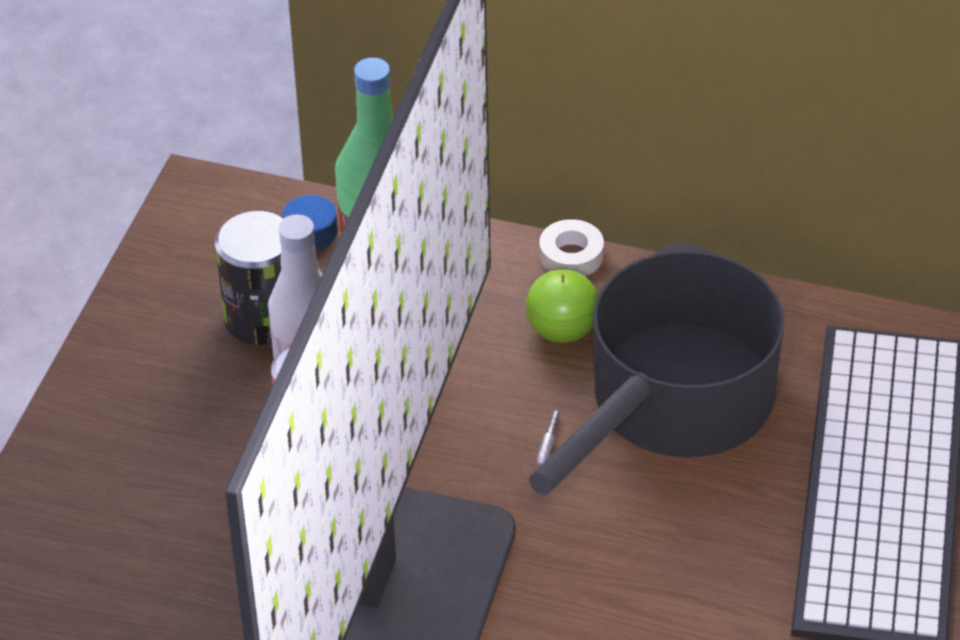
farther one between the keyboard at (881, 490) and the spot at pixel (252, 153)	The spot at pixel (252, 153)
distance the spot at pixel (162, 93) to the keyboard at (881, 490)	7 feet
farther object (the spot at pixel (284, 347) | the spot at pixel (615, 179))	The spot at pixel (615, 179)
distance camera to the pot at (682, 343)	8 feet
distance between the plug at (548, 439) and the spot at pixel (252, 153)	6 feet
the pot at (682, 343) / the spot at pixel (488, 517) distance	1 foot
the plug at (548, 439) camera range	8 feet
